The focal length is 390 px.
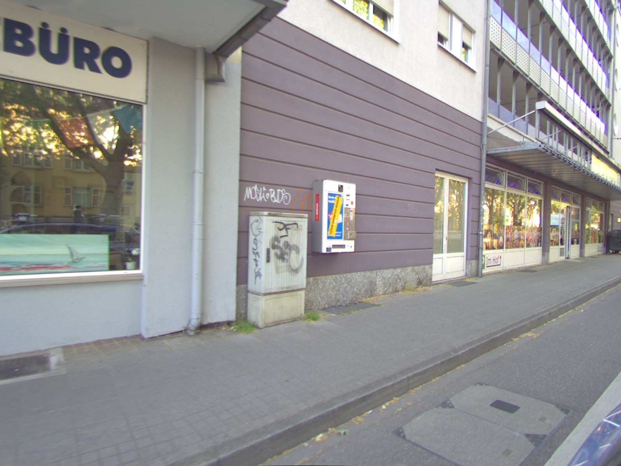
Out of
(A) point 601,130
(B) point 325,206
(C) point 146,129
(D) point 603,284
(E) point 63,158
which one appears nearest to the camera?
(C) point 146,129

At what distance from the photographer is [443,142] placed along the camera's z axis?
8564mm

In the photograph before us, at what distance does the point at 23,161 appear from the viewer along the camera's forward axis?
7899 millimetres

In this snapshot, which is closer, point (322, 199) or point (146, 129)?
point (146, 129)

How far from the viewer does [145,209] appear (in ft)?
13.9

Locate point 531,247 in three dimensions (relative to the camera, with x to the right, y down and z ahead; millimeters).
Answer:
(7599, 475, 13355)

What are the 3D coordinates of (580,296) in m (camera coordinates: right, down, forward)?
(5.55, 1.26, 7.99)

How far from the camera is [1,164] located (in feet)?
26.3

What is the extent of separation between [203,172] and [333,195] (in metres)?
2.03

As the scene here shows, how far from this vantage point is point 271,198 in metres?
5.16

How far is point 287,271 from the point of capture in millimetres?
4966

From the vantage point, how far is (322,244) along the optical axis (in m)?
5.60

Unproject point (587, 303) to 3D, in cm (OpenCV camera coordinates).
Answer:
(567, 138, 796)

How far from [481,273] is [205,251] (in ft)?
26.1

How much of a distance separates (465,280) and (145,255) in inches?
290

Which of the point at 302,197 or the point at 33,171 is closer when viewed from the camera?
the point at 302,197

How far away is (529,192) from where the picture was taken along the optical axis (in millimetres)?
13064

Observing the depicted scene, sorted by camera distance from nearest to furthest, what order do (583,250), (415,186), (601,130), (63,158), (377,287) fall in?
1. (377,287)
2. (415,186)
3. (63,158)
4. (583,250)
5. (601,130)

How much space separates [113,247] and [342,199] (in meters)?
3.16

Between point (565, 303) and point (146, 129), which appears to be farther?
point (565, 303)

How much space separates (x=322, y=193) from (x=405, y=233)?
258cm

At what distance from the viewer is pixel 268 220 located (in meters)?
4.71

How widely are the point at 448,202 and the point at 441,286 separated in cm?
203
